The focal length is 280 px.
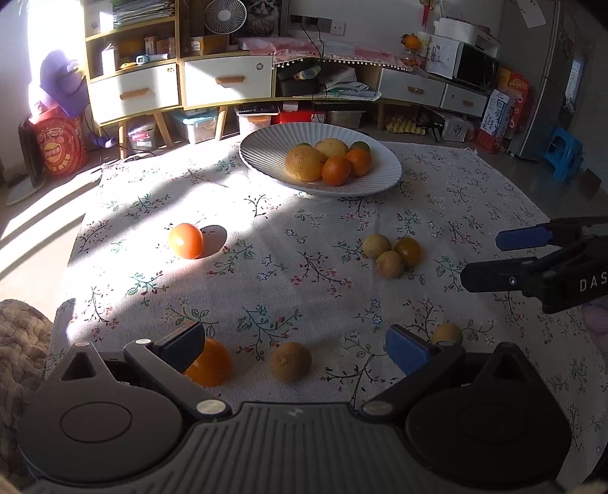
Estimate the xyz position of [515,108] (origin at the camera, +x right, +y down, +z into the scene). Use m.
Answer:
(1.441, -0.997, 1.231)

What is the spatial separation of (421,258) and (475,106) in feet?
5.798

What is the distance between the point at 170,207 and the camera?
287 mm

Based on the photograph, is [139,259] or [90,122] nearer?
[139,259]

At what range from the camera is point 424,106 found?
53.36 inches

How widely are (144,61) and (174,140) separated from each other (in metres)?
0.394

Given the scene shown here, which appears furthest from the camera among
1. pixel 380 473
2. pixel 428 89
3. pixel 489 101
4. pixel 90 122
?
pixel 489 101

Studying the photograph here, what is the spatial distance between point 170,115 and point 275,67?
0.481m

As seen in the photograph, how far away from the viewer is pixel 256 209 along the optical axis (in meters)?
0.290

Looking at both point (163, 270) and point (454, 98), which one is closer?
point (163, 270)

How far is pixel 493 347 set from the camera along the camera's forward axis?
19.4 centimetres

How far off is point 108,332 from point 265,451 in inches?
7.44

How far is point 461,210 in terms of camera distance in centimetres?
34.6

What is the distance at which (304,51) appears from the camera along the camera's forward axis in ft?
3.030

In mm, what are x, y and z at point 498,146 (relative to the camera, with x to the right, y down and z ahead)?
(1382, -778, 1447)

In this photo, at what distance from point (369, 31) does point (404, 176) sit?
132.2cm

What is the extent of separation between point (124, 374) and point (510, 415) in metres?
0.111

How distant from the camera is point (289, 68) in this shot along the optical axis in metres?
0.960

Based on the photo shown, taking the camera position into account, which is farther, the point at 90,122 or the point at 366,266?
the point at 90,122

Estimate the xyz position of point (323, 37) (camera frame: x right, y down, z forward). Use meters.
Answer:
(0.140, -1.111, 1.083)

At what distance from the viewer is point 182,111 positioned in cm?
101.7

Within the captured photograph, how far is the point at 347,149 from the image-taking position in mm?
345

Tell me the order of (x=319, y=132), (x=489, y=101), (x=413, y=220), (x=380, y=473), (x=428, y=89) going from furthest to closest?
(x=489, y=101), (x=428, y=89), (x=319, y=132), (x=413, y=220), (x=380, y=473)
